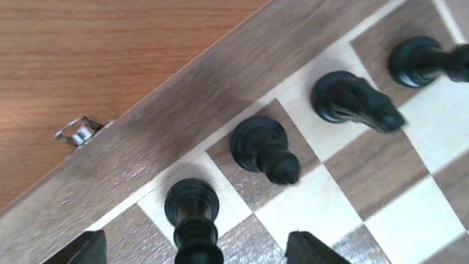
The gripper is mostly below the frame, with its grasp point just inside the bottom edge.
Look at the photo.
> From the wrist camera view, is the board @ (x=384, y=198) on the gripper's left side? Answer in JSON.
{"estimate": false}
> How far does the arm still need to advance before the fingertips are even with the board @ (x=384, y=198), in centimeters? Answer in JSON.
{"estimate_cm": 3.1}
